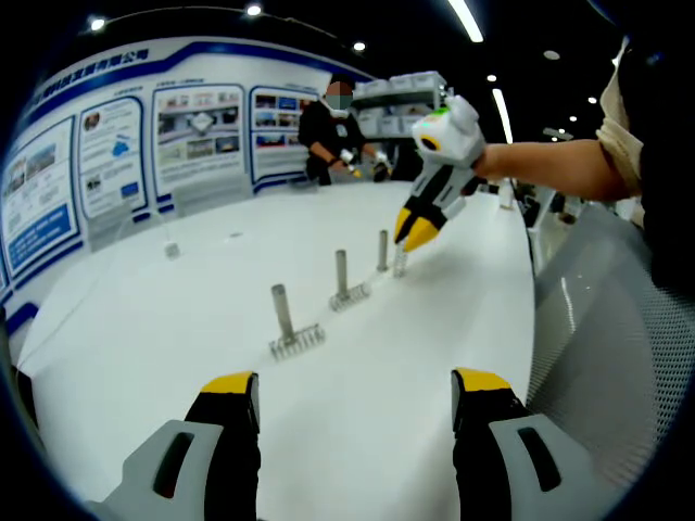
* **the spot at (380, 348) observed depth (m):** 0.198
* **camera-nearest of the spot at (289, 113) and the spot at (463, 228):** spot at (463, 228)
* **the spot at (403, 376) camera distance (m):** 0.169
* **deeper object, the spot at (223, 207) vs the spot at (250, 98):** spot at (250, 98)
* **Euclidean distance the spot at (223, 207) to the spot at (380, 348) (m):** 0.994
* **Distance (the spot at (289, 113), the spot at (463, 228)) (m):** 2.344
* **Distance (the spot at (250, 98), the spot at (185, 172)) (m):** 0.963
